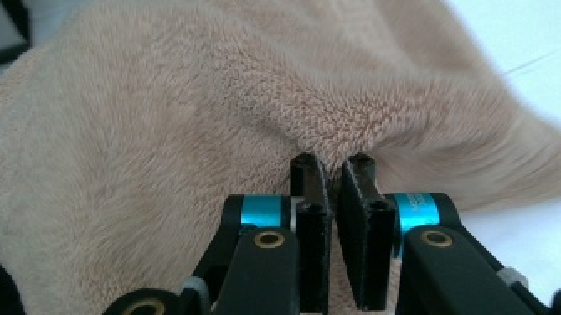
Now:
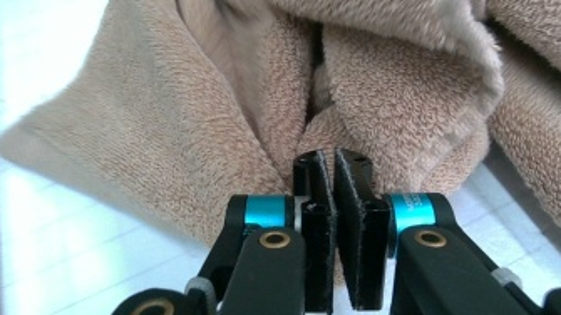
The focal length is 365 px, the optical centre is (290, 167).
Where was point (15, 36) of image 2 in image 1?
hidden
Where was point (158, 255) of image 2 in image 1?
hidden
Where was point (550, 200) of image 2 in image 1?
hidden
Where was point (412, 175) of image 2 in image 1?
hidden
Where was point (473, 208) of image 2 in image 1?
hidden
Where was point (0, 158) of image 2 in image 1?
hidden
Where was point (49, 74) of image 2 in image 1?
hidden
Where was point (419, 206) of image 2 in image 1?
on the gripper
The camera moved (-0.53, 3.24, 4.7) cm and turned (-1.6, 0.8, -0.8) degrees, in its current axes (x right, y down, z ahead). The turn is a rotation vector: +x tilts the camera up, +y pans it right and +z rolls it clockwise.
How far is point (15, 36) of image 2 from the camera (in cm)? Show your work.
In image 1: hidden, so can't triangulate
Estimated depth ~ 22.1 cm
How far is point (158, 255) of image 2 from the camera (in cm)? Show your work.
In image 1: hidden, so can't triangulate
Estimated depth ~ 14.6 cm
